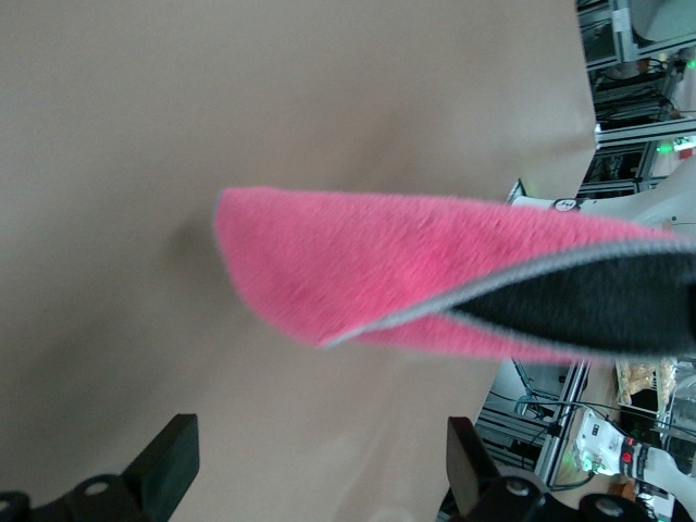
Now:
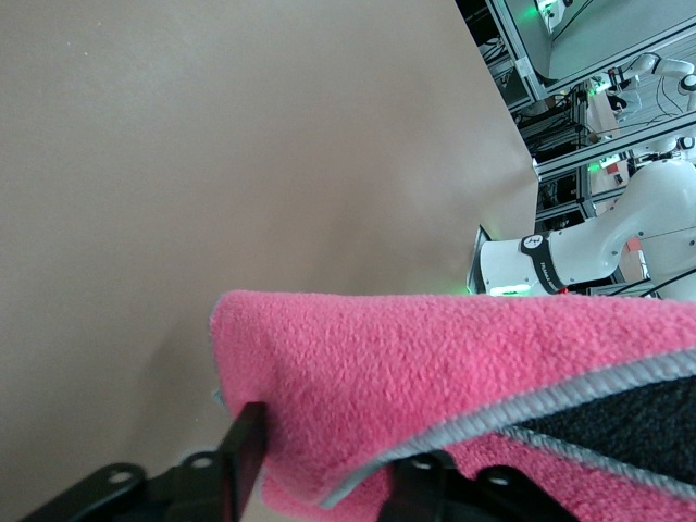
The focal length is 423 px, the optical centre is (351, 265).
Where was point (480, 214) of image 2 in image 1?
[521, 168]
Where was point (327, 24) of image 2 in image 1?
out of view
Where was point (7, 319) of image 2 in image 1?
[91, 159]
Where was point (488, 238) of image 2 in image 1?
[524, 193]
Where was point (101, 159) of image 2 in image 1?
[180, 36]
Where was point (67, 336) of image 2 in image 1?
[134, 185]
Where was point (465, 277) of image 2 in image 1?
hidden
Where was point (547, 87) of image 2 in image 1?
[640, 48]
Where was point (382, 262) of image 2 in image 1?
[412, 190]
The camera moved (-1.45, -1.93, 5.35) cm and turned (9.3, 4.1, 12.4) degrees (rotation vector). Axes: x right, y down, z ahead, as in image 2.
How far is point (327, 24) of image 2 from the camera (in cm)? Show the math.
Match in image 1: out of view, so can't triangulate
Estimated depth ≈ 68.1 cm
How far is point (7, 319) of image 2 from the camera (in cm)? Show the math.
Match in image 1: (91, 159)
Lens distortion: small
Without the rotation = (91, 159) rotated by (-9.3, -4.1, -12.4) degrees = (42, 289)
Shift in x = 42 − 7 = 35 px
Pixels from centre = 42 − 351 = -309 px
Depth = (focal length × move right − pixels from centre × move ahead) ÷ shift = (423 × (-1.45) − (-309) × 5.35) ÷ 35 = (-613.35 − (-1653.15)) ÷ 35 = 1039.8 ÷ 35 = 29.7 cm
